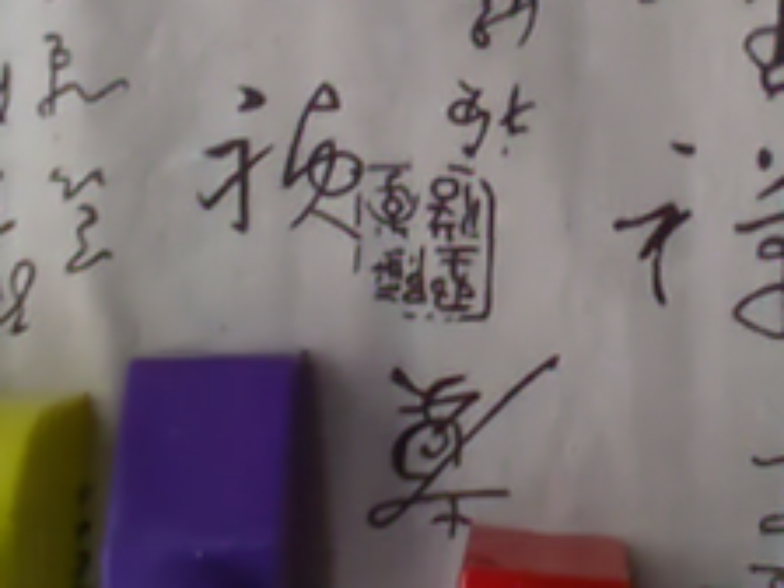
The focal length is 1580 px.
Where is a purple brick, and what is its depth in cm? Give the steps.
Location: (204, 530)
Edge pixels: (105, 536), (293, 544)
Apparent size = √((293 - 105)² + (544 - 536)²) = 188 px
True size ≈ 3.3 cm
Distance = focal length · true size / apparent size = 1580 · 3.3 / 188 = 27.7 cm
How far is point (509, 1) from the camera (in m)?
0.323
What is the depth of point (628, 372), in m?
0.321
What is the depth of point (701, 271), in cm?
32.1
